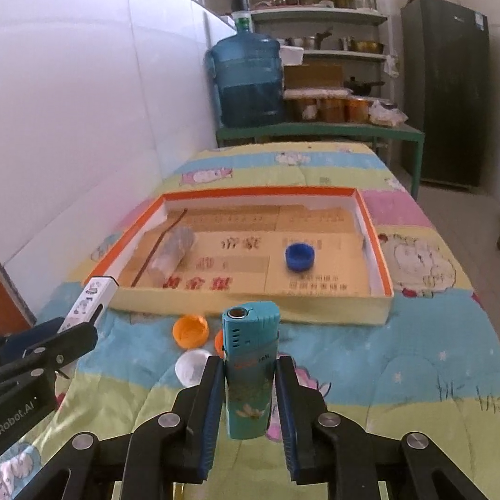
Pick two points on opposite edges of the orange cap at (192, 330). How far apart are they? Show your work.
Actual size ≈ 3.1 cm
Edges: (173, 337), (208, 325)
Size in pixels = √((208 − 173)² + (337 − 325)²) = 37 px
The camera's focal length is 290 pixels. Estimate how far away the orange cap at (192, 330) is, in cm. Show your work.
Depth = focal length × actual size / size in pixels = 290 × 3.1 / 37 = 24.3 cm
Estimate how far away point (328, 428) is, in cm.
7.2
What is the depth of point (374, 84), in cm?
151.9
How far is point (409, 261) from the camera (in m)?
0.292
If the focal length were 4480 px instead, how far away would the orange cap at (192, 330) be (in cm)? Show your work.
Depth = focal length × actual size / size in pixels = 4480 × 3.1 / 37 = 375.4 cm
